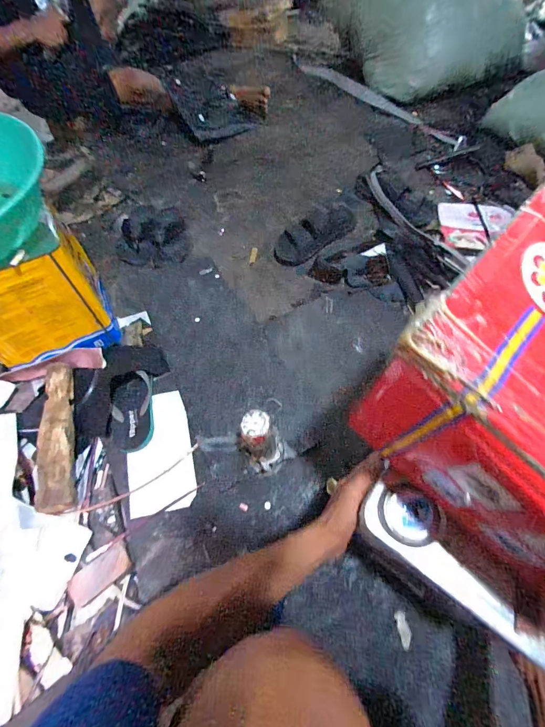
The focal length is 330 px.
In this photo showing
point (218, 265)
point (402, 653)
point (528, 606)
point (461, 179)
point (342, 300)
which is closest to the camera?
point (528, 606)

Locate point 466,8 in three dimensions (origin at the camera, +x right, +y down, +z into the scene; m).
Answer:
(0.688, -1.259, 1.172)

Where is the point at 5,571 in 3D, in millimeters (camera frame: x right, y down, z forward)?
(-441, 344, 546)

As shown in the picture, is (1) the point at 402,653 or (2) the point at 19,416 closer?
(1) the point at 402,653

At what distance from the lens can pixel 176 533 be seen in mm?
605

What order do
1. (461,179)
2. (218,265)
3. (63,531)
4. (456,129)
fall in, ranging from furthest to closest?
(456,129), (461,179), (218,265), (63,531)

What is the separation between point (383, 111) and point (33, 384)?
1.62 metres

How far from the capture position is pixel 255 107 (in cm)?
129.5

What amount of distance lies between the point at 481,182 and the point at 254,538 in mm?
1277

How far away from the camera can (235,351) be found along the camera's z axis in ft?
2.54

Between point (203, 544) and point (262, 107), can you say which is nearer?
point (203, 544)

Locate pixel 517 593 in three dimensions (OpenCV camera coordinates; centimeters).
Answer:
(25.0, 23.4, 33.6)

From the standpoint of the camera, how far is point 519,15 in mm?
1169

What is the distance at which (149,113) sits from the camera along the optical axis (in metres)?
1.21

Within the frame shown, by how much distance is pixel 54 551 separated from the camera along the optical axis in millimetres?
568

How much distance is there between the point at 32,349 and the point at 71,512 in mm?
344

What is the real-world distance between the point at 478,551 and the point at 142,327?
77.6 cm

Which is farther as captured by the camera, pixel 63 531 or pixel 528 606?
pixel 63 531

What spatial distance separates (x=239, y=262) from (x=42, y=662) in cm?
90.4

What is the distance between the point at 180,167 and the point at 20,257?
0.84 m

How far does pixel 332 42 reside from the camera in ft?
4.71

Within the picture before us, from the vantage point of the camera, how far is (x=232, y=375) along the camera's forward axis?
737 millimetres

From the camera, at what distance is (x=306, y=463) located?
64.4 cm
